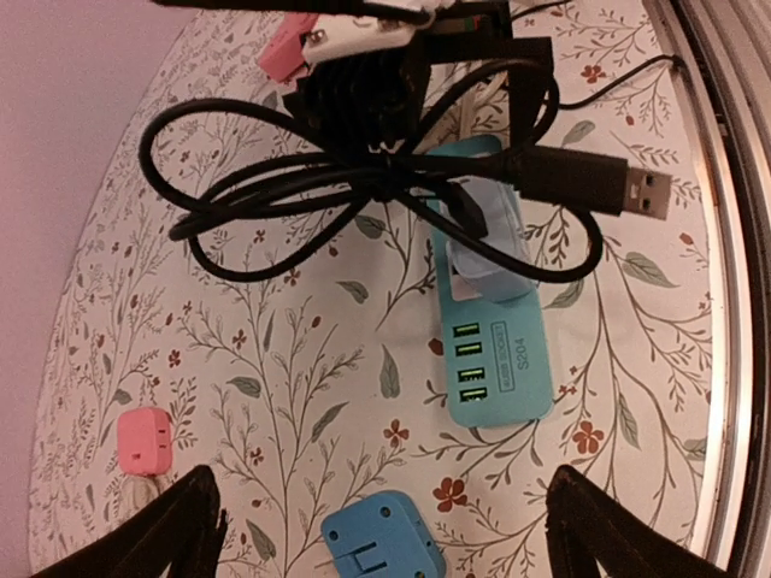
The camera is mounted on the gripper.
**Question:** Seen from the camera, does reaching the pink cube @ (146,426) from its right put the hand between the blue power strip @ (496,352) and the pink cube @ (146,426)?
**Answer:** yes

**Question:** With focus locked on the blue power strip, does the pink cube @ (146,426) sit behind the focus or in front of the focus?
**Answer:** behind the focus

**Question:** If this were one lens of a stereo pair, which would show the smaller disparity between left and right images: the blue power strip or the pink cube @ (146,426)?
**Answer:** the pink cube

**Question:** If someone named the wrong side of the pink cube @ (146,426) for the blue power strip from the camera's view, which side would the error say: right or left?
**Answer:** left

